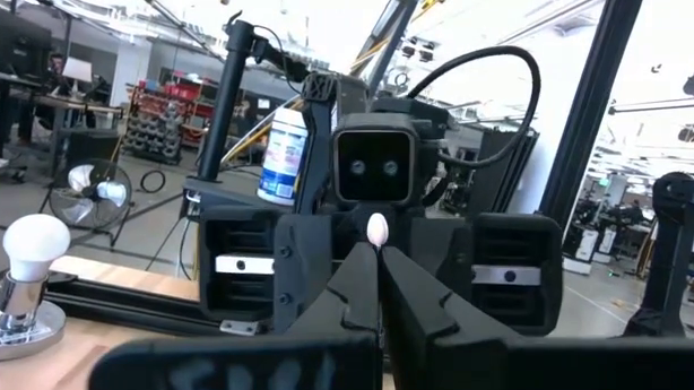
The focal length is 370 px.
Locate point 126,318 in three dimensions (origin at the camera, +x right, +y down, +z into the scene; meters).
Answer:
(-0.309, 0.172, 0.506)

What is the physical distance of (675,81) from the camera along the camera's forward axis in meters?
3.605

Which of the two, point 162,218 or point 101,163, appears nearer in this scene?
point 101,163

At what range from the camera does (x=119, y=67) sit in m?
4.530

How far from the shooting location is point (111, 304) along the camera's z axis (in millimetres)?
516

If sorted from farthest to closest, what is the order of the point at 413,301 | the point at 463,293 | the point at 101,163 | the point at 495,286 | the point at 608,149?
the point at 608,149 > the point at 101,163 > the point at 495,286 > the point at 463,293 > the point at 413,301

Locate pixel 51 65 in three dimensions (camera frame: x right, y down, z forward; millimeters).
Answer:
(-2828, -1243, 3480)

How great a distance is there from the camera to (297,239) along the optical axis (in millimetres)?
174

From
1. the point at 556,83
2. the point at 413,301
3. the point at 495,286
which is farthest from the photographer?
the point at 556,83

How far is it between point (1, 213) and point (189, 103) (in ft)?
8.477

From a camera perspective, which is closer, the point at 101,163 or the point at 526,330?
the point at 526,330

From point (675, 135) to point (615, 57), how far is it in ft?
14.975

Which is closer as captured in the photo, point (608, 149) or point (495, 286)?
point (495, 286)

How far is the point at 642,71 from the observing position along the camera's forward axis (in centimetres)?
382.0

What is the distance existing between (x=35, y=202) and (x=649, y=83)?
5.907 m

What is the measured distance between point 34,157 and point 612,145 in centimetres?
613.0

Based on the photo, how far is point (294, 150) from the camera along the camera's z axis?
0.826 metres

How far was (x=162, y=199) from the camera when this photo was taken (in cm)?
389.7

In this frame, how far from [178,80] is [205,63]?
1.350ft

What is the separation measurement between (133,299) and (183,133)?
4.778 metres

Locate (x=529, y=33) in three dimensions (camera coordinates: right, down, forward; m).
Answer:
(1.874, -1.660, 3.736)

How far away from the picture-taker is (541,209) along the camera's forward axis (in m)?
0.542

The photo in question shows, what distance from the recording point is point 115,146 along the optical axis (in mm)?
3536
